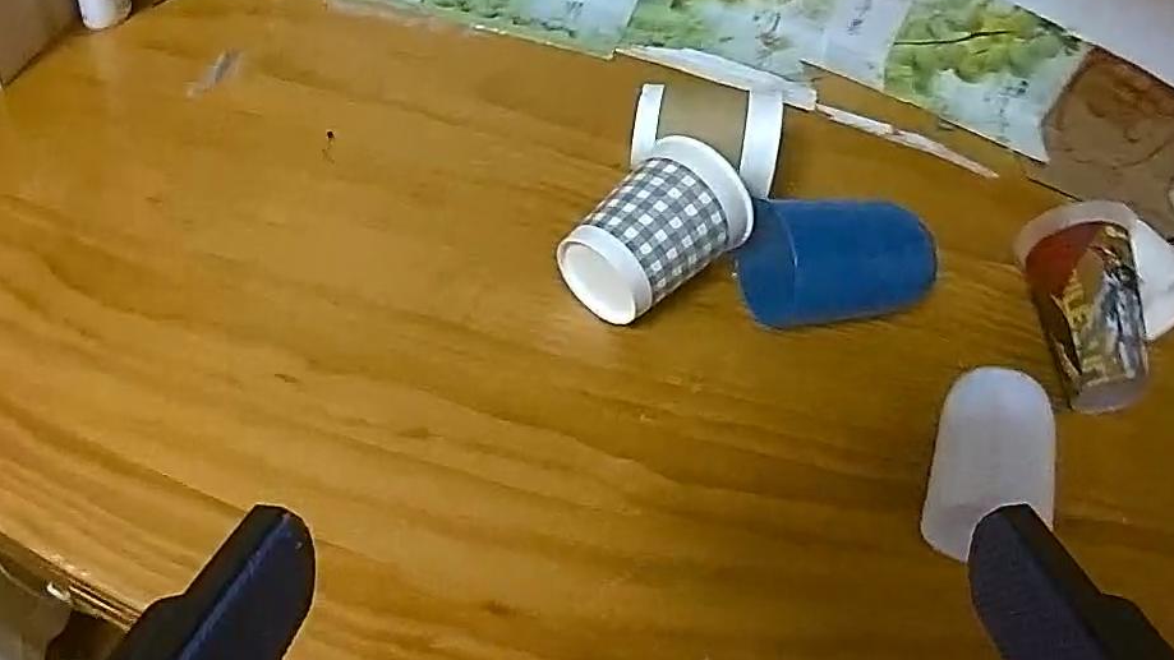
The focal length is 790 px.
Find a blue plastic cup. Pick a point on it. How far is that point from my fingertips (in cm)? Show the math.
Where the fingertips would meet: at (631, 493), depth ≈ 13.1 cm
Blue plastic cup: at (813, 261), depth ≈ 39.0 cm
Ahead = object depth − fingertip depth = 39.0 − 13.1 = 25.9 cm
Right of the fingertips ≈ 9.1 cm
Down from the fingertips ≈ -4.9 cm
Total distance = √(ahead² + right² + down²) = √(25.9² + 9.1² + (-4.9)²) = 27.9 cm
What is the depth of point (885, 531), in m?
0.357
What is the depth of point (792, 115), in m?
0.548
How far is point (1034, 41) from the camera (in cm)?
56.0
